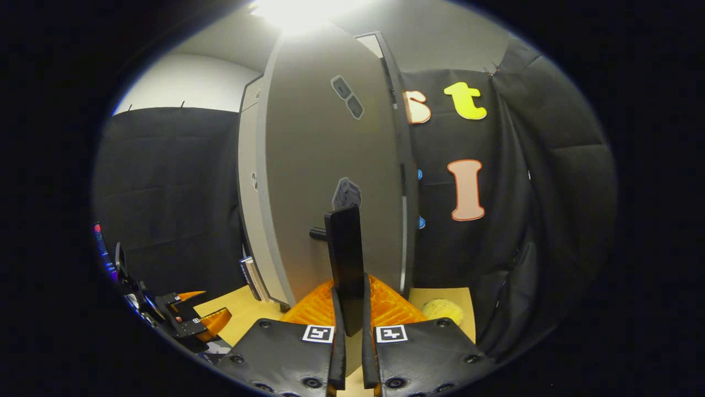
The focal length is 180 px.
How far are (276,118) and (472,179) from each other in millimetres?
645

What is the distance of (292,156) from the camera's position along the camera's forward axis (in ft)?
0.362

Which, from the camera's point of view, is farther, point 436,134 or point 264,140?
point 436,134

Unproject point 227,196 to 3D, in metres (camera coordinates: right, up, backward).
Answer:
(-0.641, 0.036, -0.734)

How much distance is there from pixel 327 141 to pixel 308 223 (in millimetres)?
75

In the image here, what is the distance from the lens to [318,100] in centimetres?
12.2

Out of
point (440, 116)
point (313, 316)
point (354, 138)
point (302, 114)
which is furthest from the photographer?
point (440, 116)

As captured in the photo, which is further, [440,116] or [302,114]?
[440,116]

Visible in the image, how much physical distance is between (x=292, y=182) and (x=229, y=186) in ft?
2.845

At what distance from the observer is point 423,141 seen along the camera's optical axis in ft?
1.933

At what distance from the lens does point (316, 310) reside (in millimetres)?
86

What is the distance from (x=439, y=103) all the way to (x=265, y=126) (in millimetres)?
705

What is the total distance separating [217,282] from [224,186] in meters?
0.596

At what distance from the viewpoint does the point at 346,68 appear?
14.7 centimetres

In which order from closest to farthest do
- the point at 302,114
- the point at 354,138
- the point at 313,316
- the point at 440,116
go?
the point at 313,316 < the point at 302,114 < the point at 354,138 < the point at 440,116

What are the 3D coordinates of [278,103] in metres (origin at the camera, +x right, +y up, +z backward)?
(-0.052, 0.077, -0.095)

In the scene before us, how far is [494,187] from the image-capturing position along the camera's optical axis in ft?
1.608

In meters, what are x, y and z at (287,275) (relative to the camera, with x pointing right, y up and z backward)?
(-0.046, -0.058, -0.108)

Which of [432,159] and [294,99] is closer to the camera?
[294,99]

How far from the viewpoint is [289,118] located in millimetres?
105

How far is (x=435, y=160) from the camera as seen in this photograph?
580mm

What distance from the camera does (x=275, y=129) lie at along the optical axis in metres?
0.098

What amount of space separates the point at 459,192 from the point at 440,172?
0.346 ft
